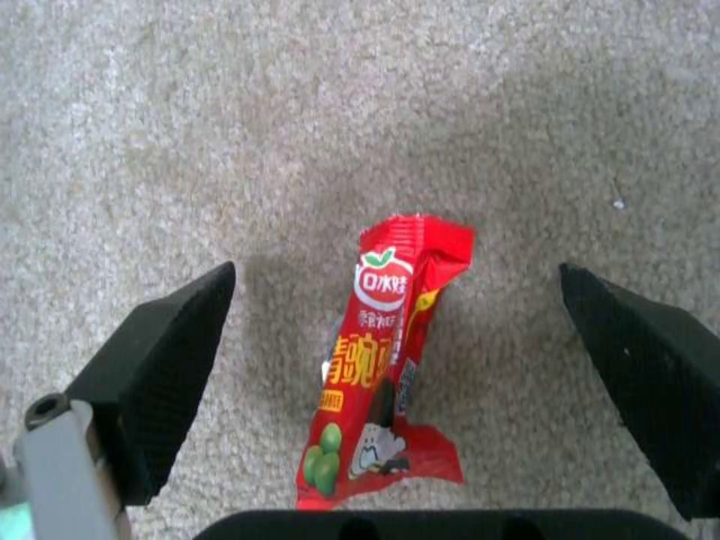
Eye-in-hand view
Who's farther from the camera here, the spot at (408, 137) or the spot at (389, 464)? spot at (408, 137)
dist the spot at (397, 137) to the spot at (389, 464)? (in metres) 0.087
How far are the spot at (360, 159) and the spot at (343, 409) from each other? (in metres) 0.069
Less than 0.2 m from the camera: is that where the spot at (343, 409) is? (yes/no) Yes
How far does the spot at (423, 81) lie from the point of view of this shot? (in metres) 0.138
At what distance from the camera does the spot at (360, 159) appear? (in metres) 0.138
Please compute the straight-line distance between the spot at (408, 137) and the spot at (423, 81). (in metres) 0.017
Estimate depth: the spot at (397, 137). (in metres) 0.137
